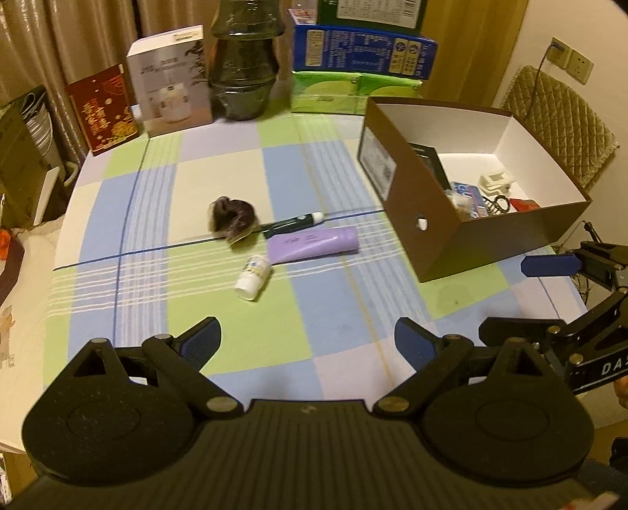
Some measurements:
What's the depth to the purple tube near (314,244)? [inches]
The depth is 13.7 inches.
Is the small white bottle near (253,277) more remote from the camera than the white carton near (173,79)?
No
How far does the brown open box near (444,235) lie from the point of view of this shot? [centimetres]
Approximately 27.9 centimetres.
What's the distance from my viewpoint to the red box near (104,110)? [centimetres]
About 38.7 centimetres from the camera.
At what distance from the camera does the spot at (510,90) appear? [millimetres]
Roughly 702 millimetres.
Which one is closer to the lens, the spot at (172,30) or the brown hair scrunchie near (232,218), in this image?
The brown hair scrunchie near (232,218) is nearer.
